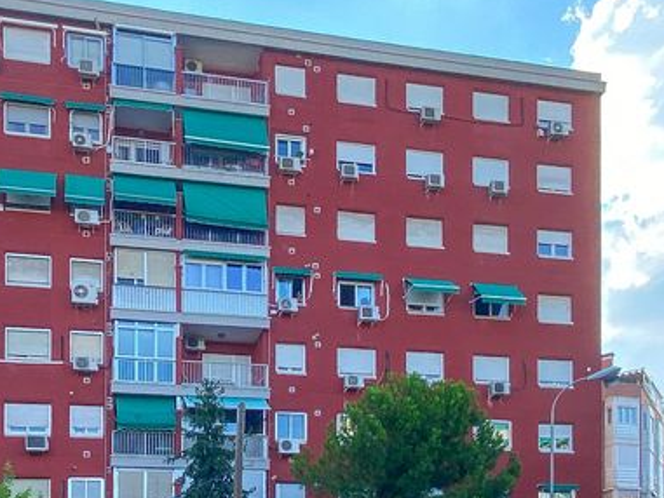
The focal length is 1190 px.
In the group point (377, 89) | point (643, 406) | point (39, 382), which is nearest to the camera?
point (39, 382)

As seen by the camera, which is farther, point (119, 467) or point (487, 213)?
point (487, 213)

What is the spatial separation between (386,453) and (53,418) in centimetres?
1242

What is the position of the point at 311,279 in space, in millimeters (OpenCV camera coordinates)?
(-791, 1140, 44344)

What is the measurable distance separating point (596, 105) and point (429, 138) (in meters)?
8.03

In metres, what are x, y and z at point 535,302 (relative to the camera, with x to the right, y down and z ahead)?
(7.93, 2.11, 47.45)

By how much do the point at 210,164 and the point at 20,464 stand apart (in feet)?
42.2

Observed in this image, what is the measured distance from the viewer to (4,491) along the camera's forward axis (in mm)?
15096

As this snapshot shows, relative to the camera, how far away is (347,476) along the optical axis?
3346cm

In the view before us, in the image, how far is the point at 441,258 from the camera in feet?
152

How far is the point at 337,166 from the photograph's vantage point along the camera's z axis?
45.4m

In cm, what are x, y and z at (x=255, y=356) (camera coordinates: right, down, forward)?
(-283, 395, 4365)

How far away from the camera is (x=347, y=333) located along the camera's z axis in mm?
44445

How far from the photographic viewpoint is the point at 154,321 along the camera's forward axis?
41197 mm

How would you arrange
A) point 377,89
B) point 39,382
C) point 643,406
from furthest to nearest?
point 643,406 > point 377,89 > point 39,382

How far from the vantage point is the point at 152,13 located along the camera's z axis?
43042 mm

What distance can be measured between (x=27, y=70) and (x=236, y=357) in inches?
497

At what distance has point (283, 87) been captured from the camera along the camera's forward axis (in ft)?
149

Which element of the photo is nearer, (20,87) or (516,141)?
(20,87)

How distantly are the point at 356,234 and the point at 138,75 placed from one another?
10070 millimetres

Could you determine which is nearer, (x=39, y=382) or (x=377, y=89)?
(x=39, y=382)

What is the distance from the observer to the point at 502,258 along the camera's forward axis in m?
47.2

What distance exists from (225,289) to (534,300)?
12.6 metres
